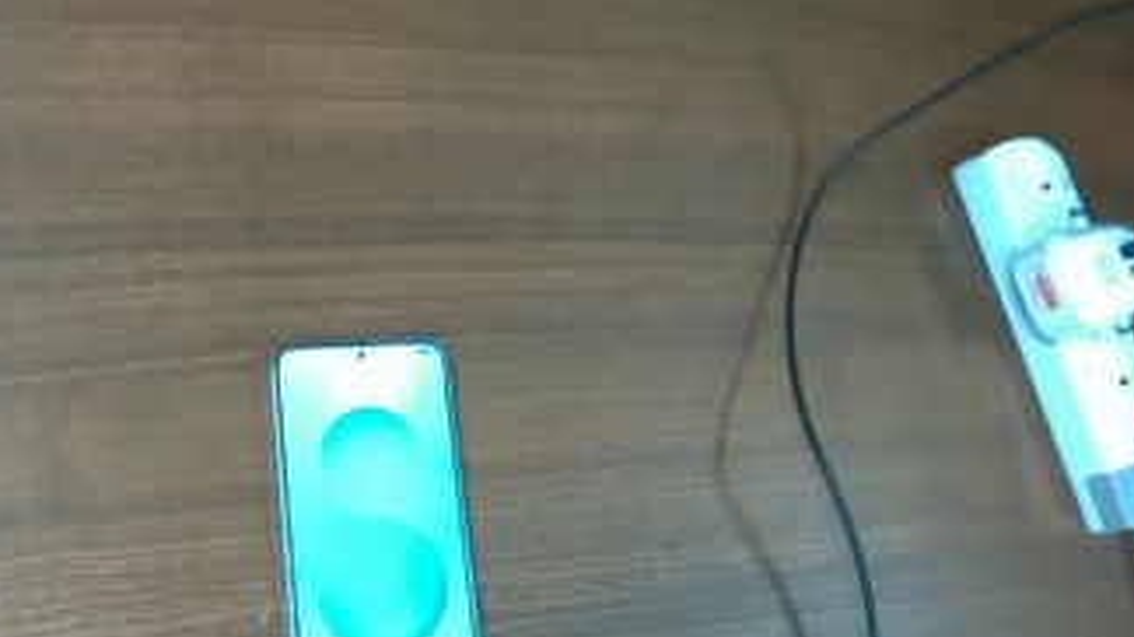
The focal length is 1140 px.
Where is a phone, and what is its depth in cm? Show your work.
Position in the image: (383, 589)
Endpoints: (290, 544), (467, 529)
Size in pixels = √((467 - 290)² + (544 - 529)²) = 178 px
Actual size ≈ 6.9 cm
Depth = focal length × actual size / size in pixels = 1140 × 6.9 / 178 = 44.2 cm
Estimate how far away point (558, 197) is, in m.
0.516
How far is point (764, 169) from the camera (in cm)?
56.4
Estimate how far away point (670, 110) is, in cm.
55.2
